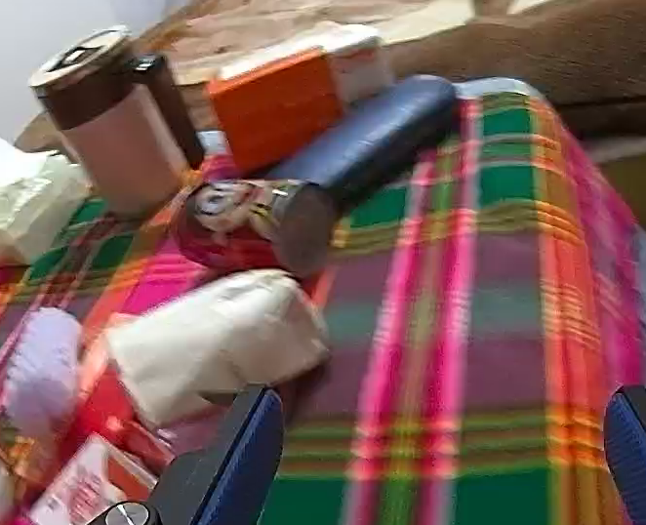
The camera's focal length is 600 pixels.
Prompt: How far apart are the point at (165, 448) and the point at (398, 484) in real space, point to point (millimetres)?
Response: The distance is about 88mm.

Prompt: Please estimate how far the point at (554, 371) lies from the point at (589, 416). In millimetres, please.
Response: Roughly 25mm.

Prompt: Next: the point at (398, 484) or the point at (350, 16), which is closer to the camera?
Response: The point at (398, 484) is the nearer one.

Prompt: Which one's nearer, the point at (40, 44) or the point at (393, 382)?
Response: The point at (393, 382) is nearer.

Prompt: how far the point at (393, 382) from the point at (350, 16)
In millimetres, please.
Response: About 810mm, straight-line.

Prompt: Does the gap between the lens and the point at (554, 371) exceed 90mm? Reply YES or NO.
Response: YES.

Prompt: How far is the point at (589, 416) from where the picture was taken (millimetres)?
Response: It's about 201mm away.

